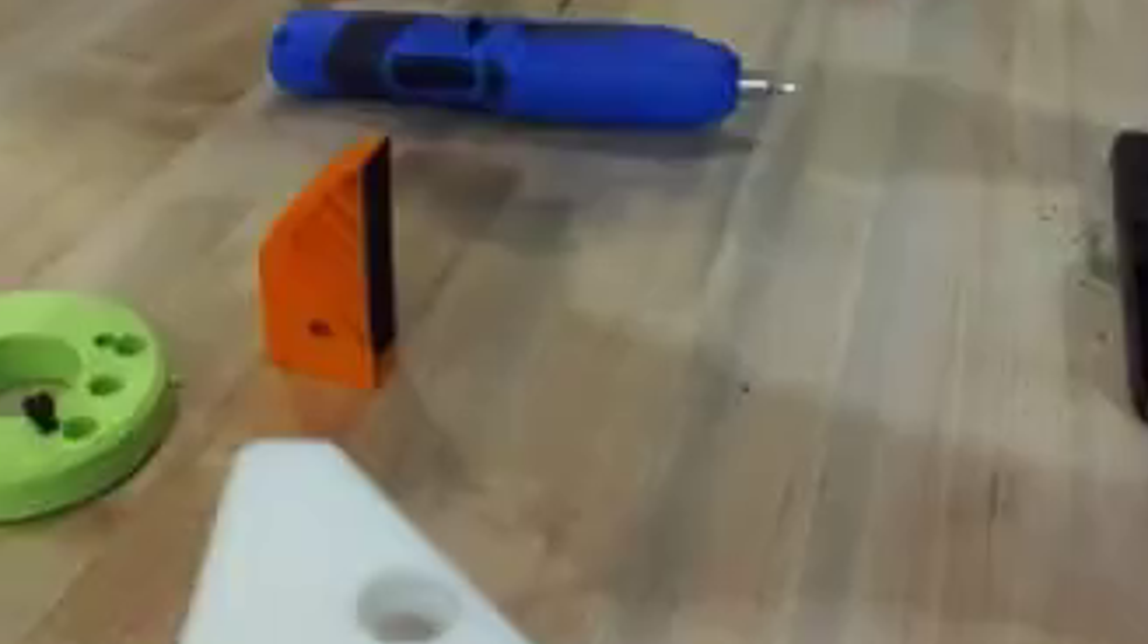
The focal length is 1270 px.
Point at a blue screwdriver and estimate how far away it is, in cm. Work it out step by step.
Position in the image: (530, 68)
Endpoints: (270, 55), (787, 84)
Apparent size = sqrt((787 - 270)**2 + (84 - 55)**2) = 518 px
Physical size ~ 23.6 cm
Distance = focal length * physical size / apparent size = 1270 * 23.6 / 518 = 57.9 cm
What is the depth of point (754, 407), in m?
0.426
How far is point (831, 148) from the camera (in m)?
0.568
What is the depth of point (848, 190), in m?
0.539
